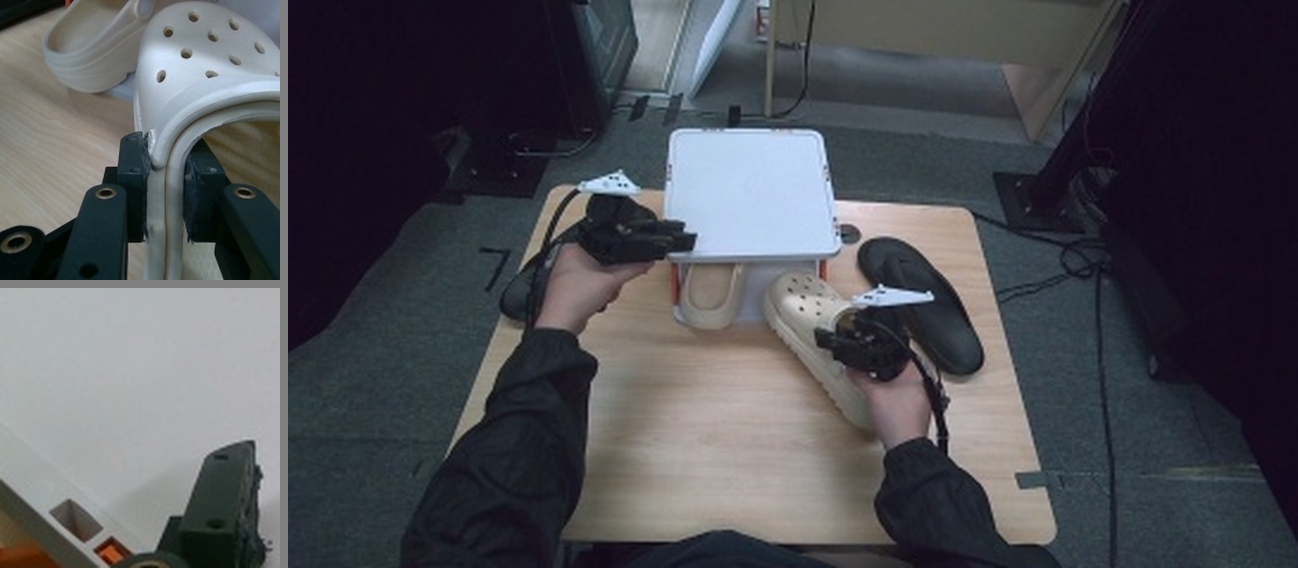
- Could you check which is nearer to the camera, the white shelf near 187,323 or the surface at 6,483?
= surface at 6,483
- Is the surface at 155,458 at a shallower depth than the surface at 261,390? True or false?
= True
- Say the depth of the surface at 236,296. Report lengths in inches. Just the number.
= 6.8
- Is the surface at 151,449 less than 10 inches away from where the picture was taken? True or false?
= True
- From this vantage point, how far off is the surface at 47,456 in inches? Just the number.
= 4.9
